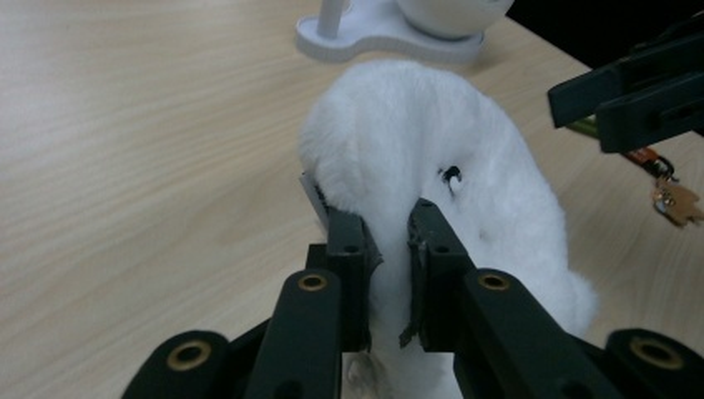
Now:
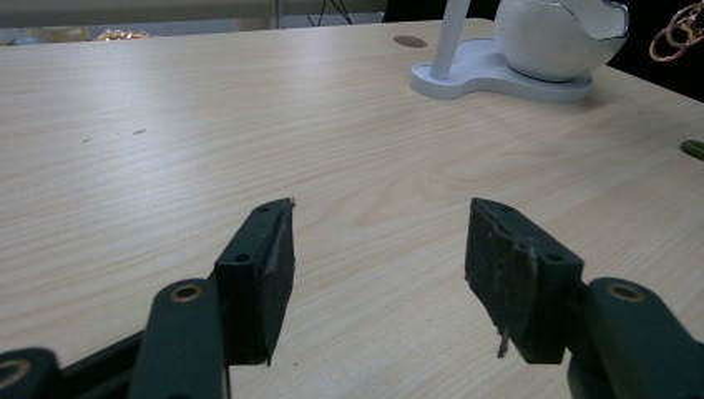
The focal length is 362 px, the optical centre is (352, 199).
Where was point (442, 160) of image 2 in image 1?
hidden
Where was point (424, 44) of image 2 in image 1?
out of view
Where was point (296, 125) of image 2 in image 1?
[151, 108]
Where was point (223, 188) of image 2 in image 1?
[48, 211]
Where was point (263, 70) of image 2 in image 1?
[107, 23]
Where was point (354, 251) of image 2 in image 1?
[216, 279]
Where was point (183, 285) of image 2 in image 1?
on the gripper
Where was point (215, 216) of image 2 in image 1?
[35, 255]
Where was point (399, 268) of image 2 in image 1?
[267, 292]
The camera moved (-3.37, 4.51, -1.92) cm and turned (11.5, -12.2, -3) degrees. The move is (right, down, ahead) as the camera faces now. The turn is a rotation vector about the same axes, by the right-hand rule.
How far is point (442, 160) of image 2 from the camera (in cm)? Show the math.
Same point in image 1: hidden, so can't triangulate
Depth ≈ 28.2 cm
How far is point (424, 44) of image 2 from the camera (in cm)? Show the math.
Same point in image 1: out of view, so can't triangulate
Depth ≈ 50.1 cm
